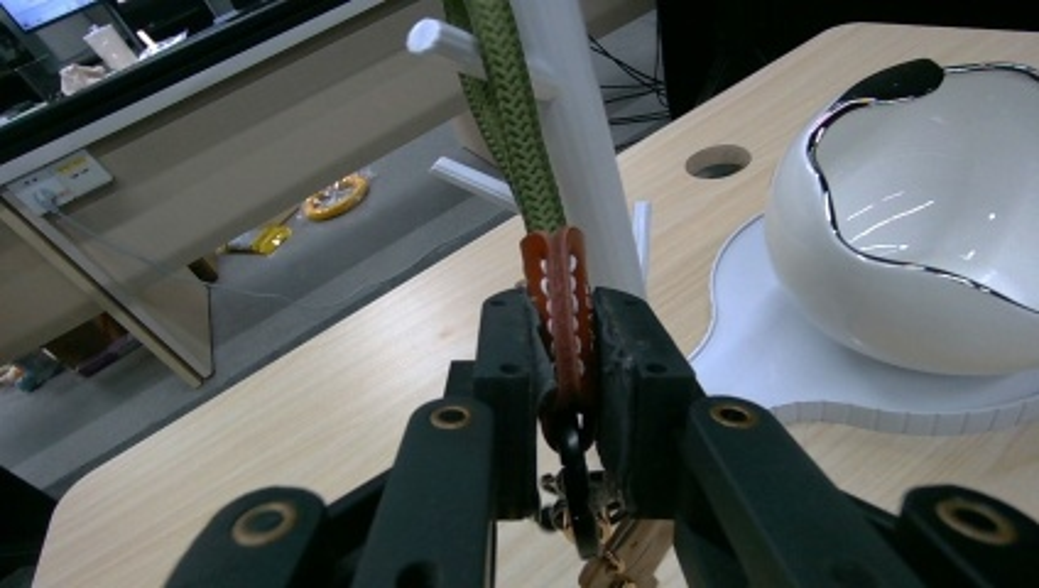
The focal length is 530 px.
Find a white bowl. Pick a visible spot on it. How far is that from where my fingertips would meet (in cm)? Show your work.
Where the fingertips would meet: at (564, 329), depth ≈ 11.4 cm
White bowl: at (902, 209), depth ≈ 26.2 cm
Ahead = object depth - fingertip depth = 26.2 - 11.4 = 14.8 cm
Right of the fingertips ≈ 18.1 cm
Down from the fingertips ≈ -5.0 cm
Straight-line distance = sqrt(ahead^2 + right^2 + down^2) = sqrt(14.8^2 + 18.1^2 + (-5.0)^2) = 23.9 cm
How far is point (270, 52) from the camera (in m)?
1.168
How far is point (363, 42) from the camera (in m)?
1.358
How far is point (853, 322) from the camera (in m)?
0.208
